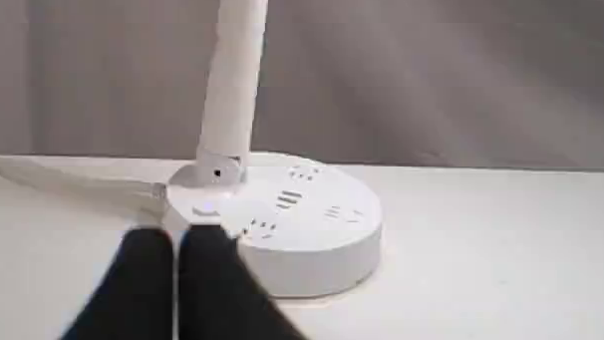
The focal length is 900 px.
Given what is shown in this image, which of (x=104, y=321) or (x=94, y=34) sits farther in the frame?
(x=94, y=34)

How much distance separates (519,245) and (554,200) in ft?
0.300

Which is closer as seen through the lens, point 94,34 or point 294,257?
point 294,257

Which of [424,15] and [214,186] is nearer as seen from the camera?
[214,186]

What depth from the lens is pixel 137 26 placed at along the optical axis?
55.49 inches

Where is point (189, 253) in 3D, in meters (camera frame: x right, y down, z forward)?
(-0.013, 0.010, 0.109)

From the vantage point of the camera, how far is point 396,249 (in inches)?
24.76

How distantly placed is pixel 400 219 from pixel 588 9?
1076 mm

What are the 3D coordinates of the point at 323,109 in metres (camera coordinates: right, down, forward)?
(0.036, -0.103, 1.542)

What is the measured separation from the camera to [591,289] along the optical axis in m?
0.616

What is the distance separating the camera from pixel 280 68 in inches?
58.79

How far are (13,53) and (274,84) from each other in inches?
17.08

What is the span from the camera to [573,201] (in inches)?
28.77

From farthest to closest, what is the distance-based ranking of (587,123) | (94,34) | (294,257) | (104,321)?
(587,123) → (94,34) → (294,257) → (104,321)

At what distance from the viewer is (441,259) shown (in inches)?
24.60

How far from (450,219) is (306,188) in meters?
0.115

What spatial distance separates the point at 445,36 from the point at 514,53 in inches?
5.02

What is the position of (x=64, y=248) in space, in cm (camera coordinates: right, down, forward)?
(-15.4, 5.2, 57.8)

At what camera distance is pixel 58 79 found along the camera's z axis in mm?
1420

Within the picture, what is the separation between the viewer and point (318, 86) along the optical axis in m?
1.524

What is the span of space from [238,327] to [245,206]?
502mm

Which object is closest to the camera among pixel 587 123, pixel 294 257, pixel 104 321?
pixel 104 321

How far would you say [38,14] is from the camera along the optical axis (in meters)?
1.380
